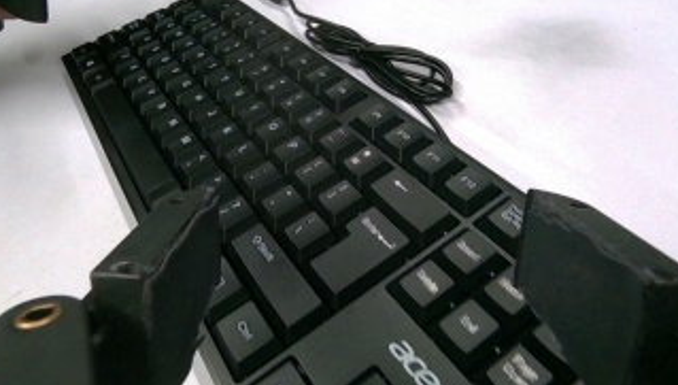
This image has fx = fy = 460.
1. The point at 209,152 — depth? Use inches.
Around 9 in
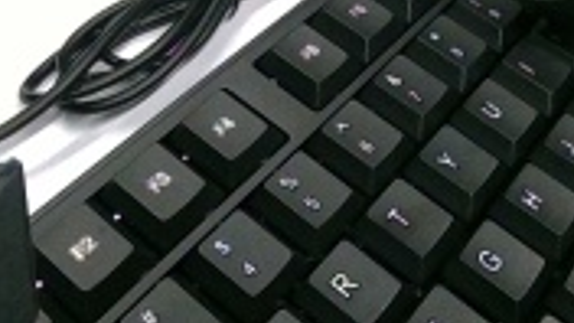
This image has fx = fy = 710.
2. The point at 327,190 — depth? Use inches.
Around 6 in
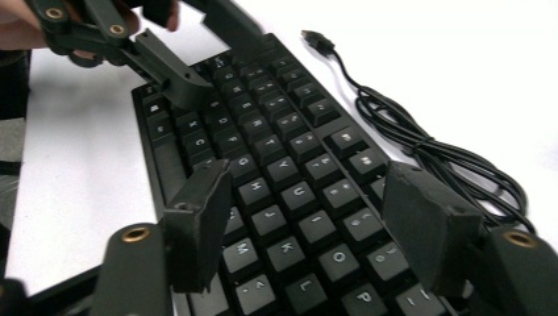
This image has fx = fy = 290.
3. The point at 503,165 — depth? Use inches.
Around 6 in
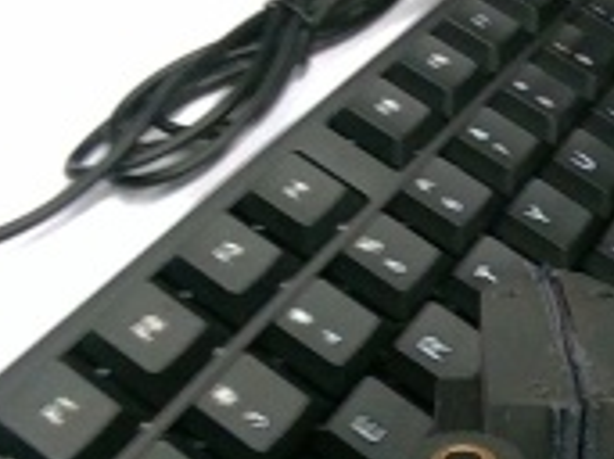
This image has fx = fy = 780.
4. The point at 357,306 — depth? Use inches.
Around 6 in
